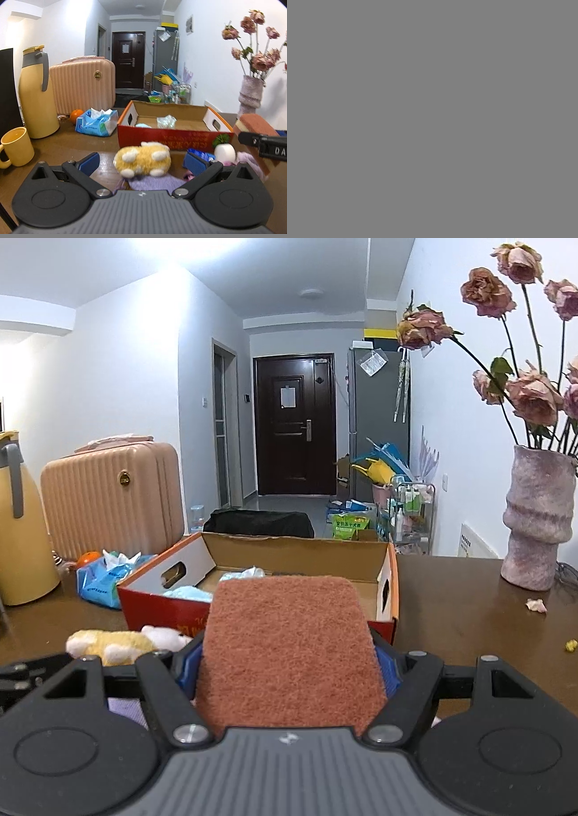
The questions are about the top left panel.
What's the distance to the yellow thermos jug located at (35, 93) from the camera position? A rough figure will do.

Its depth is about 31 centimeters.

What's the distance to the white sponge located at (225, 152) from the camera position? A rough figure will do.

Its depth is about 26 centimeters.

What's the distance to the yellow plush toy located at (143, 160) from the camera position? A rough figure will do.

Its depth is about 22 centimeters.

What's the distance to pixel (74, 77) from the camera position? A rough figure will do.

Its depth is about 46 centimeters.

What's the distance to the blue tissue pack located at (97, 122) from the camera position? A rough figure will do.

Its depth is about 40 centimeters.

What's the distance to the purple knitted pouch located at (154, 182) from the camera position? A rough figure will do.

Its depth is about 21 centimeters.

